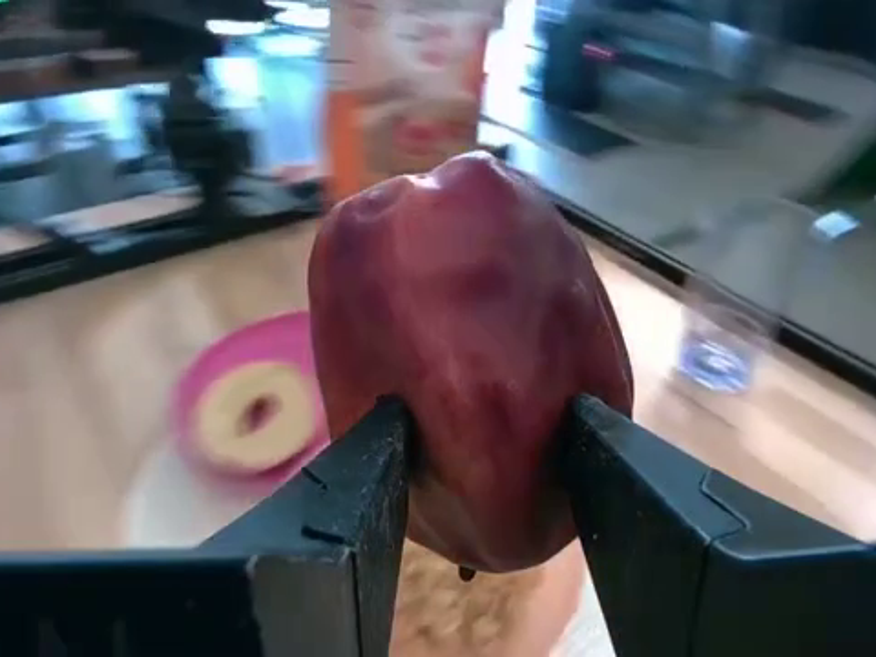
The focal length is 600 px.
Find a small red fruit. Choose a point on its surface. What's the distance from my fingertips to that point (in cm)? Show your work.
Where the fingertips would meet: pixel (517, 428), depth ~ 10.9 cm
Small red fruit: pixel (468, 347), depth ~ 9.8 cm
Ahead = object depth - fingertip depth = 9.8 - 10.9 = -1.1 cm
Right of the fingertips ~ -0.9 cm
Down from the fingertips ~ -1.5 cm
Distance = sqrt(ahead**2 + right**2 + down**2) = sqrt((-1.1)**2 + (-0.9)**2 + (-1.5)**2) = 2.1 cm
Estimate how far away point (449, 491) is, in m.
0.102
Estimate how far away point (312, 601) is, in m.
0.045
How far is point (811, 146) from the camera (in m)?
3.178
